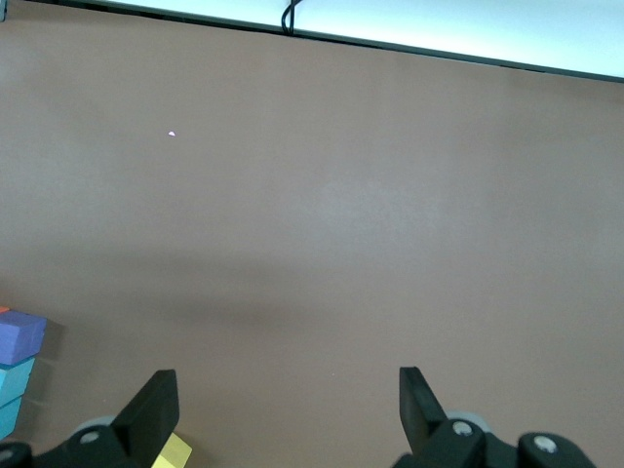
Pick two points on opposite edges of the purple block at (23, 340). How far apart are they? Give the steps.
True size: about 7.1 cm
Endpoints: (23, 313), (23, 359)
Apparent size = 359 - 313 = 46 px
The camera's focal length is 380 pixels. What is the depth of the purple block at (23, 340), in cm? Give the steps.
Distance = focal length * true size / apparent size = 380 * 7.1 / 46 = 58.7 cm
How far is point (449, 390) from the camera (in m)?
0.629
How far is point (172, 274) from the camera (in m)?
0.618
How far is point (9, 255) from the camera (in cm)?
61.2
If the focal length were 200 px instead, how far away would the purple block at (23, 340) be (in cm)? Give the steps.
Distance = focal length * true size / apparent size = 200 * 7.1 / 46 = 30.9 cm
